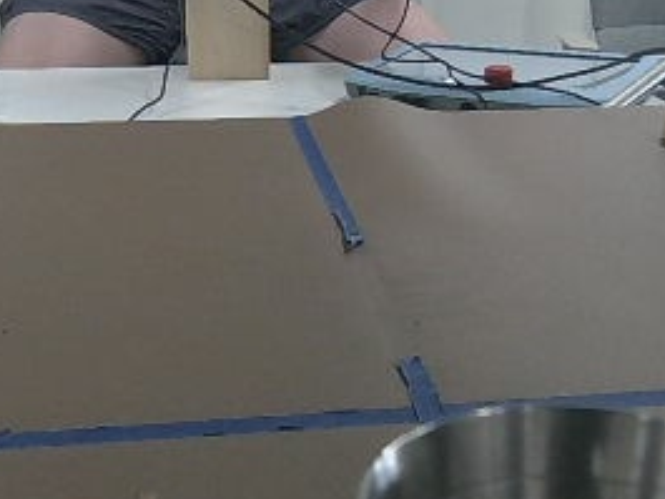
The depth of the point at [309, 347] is 425 millimeters.
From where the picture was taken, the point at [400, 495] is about 176 millimeters away.
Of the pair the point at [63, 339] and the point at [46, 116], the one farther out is the point at [46, 116].
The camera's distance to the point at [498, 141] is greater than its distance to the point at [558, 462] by 509 millimeters.
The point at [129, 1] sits 1561 millimeters from the camera.
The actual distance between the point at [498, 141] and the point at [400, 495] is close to 533 millimeters.
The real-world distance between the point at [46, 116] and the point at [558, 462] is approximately 1050 millimeters.
